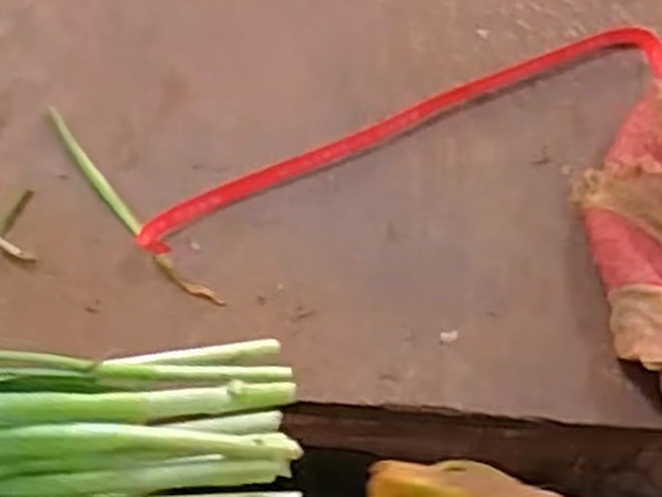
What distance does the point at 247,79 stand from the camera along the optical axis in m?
0.527

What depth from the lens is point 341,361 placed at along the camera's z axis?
44.3 cm

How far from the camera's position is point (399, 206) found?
1.578 ft

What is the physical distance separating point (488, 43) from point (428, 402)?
0.679ft

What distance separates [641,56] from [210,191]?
0.239 metres

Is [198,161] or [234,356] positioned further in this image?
[198,161]

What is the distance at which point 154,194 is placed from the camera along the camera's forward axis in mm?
494

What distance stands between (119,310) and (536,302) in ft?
0.655

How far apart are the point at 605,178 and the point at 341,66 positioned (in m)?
0.155

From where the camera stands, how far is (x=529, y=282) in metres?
0.454

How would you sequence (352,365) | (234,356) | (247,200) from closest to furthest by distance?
1. (234,356)
2. (352,365)
3. (247,200)

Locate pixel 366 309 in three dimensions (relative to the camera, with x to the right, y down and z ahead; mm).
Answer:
(17, 29, 456)

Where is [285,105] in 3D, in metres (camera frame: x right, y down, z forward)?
(-0.024, -0.075, 0.516)

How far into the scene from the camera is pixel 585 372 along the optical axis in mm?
430

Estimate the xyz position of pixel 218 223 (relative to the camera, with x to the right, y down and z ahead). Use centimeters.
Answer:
(-5.6, -1.2, 48.3)

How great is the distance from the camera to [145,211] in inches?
19.29

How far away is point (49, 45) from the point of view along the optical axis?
54.7 centimetres

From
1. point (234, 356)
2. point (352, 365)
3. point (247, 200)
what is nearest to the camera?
point (234, 356)

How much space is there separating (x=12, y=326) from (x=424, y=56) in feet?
0.834

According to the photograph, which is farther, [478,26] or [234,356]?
[478,26]

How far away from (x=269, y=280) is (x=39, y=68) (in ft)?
0.615

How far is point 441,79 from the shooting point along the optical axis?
51.1 cm
